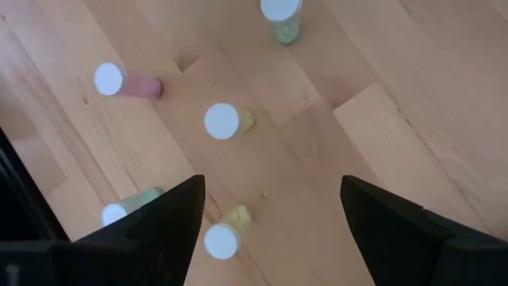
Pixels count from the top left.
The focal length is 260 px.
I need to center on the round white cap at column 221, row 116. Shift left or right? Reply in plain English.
To line up with the round white cap at column 221, row 116, the gripper must shift left.
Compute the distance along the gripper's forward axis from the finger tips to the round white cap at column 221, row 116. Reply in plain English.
In the gripper's forward direction, the gap from the tips to the round white cap at column 221, row 116 measures 8.4 cm.
